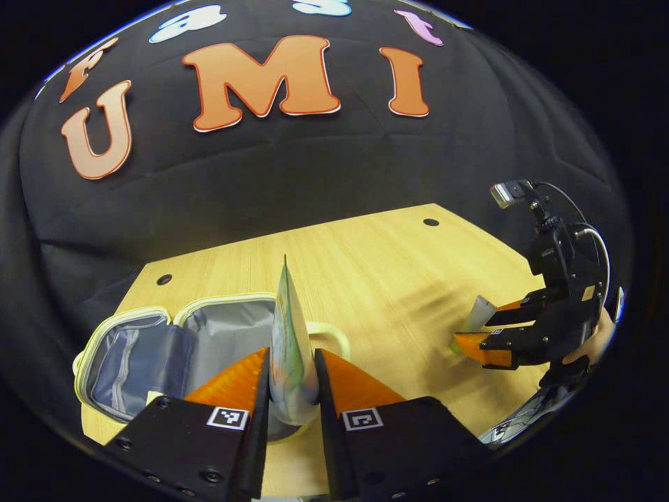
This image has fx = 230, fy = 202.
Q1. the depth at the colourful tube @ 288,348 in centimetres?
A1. 9.9

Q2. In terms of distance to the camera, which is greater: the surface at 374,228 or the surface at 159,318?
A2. surface at 374,228

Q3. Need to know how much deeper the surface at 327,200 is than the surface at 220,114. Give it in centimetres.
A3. 27.9

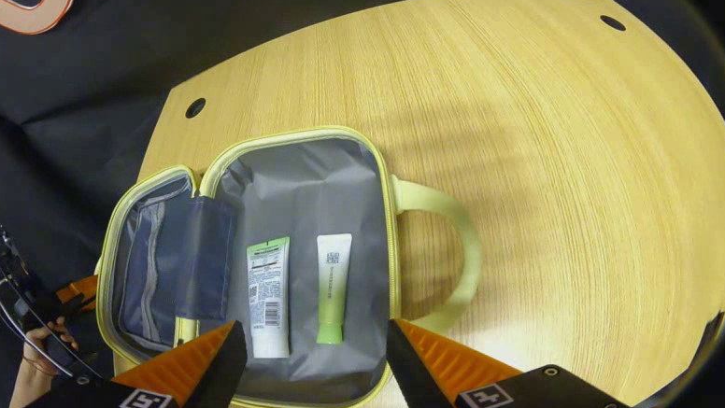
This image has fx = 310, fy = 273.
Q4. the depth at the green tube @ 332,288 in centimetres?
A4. 26.5

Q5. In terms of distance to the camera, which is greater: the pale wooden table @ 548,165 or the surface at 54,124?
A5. surface at 54,124

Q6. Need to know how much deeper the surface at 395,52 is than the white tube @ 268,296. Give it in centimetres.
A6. 13.3

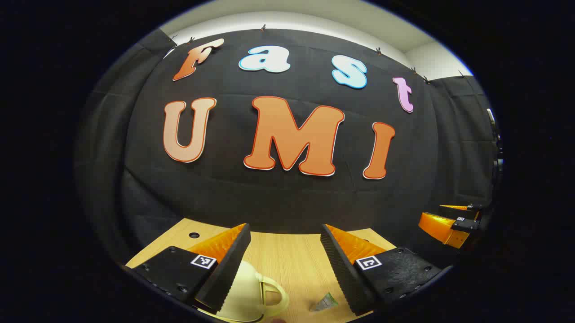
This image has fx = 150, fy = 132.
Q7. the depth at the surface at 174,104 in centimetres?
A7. 42.9

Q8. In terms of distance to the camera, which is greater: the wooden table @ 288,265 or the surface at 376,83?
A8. surface at 376,83

